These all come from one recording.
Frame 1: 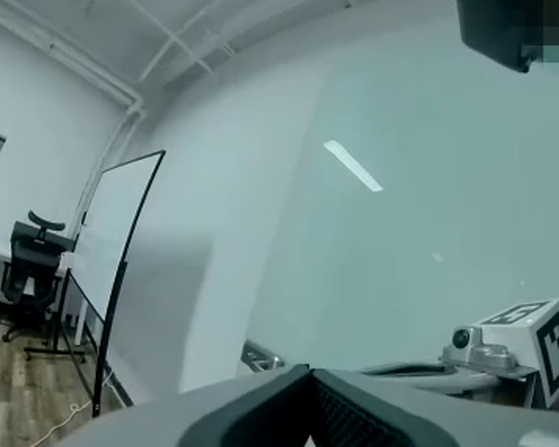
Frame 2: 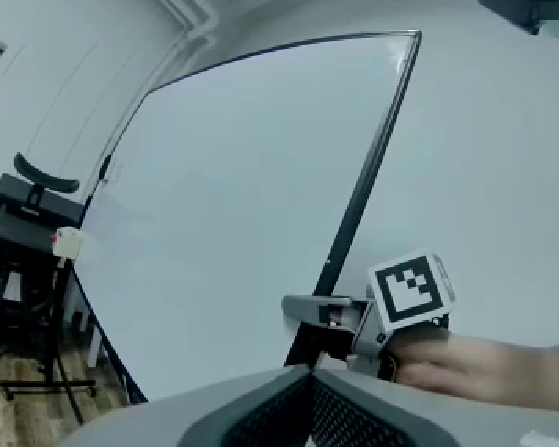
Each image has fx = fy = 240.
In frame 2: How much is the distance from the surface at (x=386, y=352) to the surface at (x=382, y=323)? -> approximately 35 mm
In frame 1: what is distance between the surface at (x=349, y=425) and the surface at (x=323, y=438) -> approximately 27 mm
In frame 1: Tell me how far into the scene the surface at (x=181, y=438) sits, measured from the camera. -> approximately 48 mm
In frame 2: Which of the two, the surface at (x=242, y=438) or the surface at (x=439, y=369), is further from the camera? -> the surface at (x=439, y=369)
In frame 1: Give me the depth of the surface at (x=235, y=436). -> approximately 53 mm
